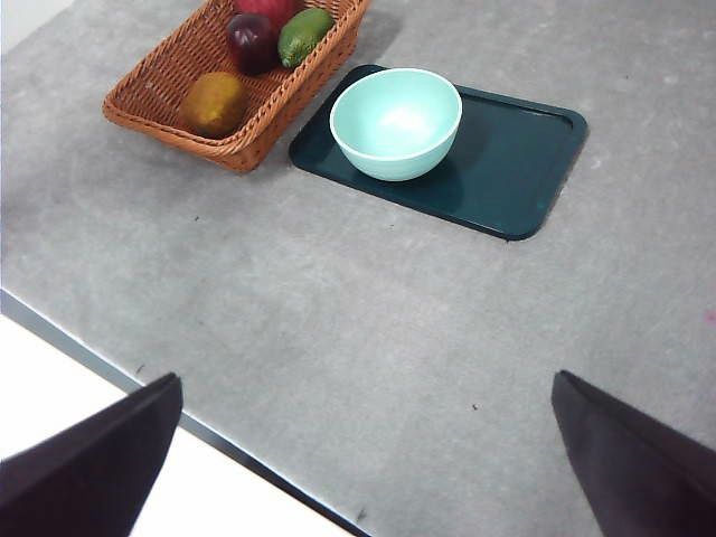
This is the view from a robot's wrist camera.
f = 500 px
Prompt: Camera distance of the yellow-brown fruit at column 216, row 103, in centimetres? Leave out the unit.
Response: 51.5

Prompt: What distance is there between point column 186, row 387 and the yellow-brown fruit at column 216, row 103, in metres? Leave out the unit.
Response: 0.285

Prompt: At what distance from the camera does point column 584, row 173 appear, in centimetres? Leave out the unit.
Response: 46.3

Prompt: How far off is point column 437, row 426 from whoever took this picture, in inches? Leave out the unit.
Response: 14.2

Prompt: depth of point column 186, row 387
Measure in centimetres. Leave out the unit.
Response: 40.7

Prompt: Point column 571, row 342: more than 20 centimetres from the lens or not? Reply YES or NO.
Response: YES.

